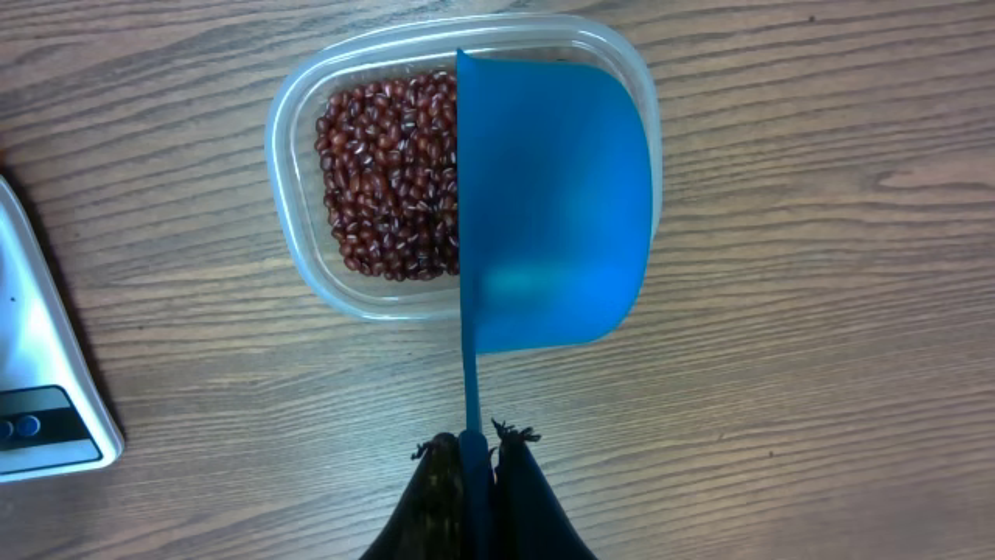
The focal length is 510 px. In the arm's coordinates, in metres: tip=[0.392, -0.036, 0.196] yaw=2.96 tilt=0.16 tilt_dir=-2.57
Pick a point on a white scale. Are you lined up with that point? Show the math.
White scale: pixel (59, 436)
Going straight down, the gripper lands at: (456, 251)
Gap right in the picture ≈ -0.226 m
Gap up in the picture ≈ -0.112 m
Picture right, in the arm's axes = (cos(yaw), sin(yaw)) = (cos(2.96), sin(2.96)) = (-0.984, 0.181)
Picture up, in the arm's axes = (-sin(yaw), cos(yaw)) = (-0.181, -0.984)
Move = gap right * picture right + gap up * picture up = -0.226 * (-0.984, 0.181) + (-0.112) * (-0.181, -0.984) = (0.243, 0.069) m
Target = tip + move = (0.392, -0.036) + (0.243, 0.069) = (0.635, 0.033) m
Distance to move = sqrt(0.243^2 + 0.069^2) = 0.253 m
Lined up (within 0.02 m)? 0.253 >= 0.02, so no
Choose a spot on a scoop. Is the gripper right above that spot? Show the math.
Scoop: pixel (554, 153)
Going straight down, the gripper lands at: (456, 251)
Gap right in the picture ≈ 0.031 m
Gap up in the picture ≈ 0.051 m
Picture right, in the arm's axes = (cos(yaw), sin(yaw)) = (cos(2.96), sin(2.96)) = (-0.984, 0.181)
Picture up, in the arm's axes = (-sin(yaw), cos(yaw)) = (-0.181, -0.984)
Move = gap right * picture right + gap up * picture up = 0.031 * (-0.984, 0.181) + 0.051 * (-0.181, -0.984) = (-0.040, -0.045) m
Target = tip + move = (0.392, -0.036) + (-0.040, -0.045) = (0.352, -0.081) m
Distance to move = sqrt((-0.040)^2 + (-0.045)^2) = 0.060 m
Lined up (within 0.02 m)? 0.060 >= 0.02, so no
